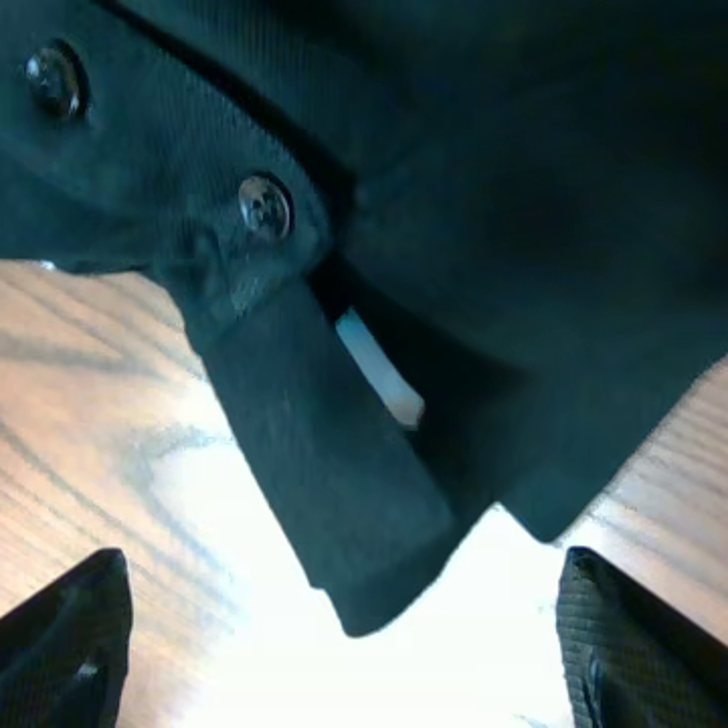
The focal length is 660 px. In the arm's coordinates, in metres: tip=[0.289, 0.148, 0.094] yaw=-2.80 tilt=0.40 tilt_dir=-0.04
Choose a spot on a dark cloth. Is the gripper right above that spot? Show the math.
Dark cloth: pixel (593, 178)
Spot straight below the gripper: (422, 475)
Gap right in the image ≈ 0.026 m
Gap up in the image ≈ 0.059 m
Image right, in the arm's axes = (cos(yaw), sin(yaw)) = (cos(-2.80), sin(-2.80)) = (-0.942, -0.335)
Image up, in the arm's axes = (-sin(yaw), cos(yaw)) = (0.335, -0.942)
Move = gap right × image right + gap up × image up = 0.026 × (-0.942, -0.335) + 0.059 × (0.335, -0.942) = (-0.005, -0.064) m
New position = tip + move = (0.289, 0.148) + (-0.005, -0.064) = (0.284, 0.084) m
Distance to move = √((-0.005)² + (-0.064)²) = 0.064 m
Lined up (within 0.02 m)? 0.064 ≥ 0.02, so no
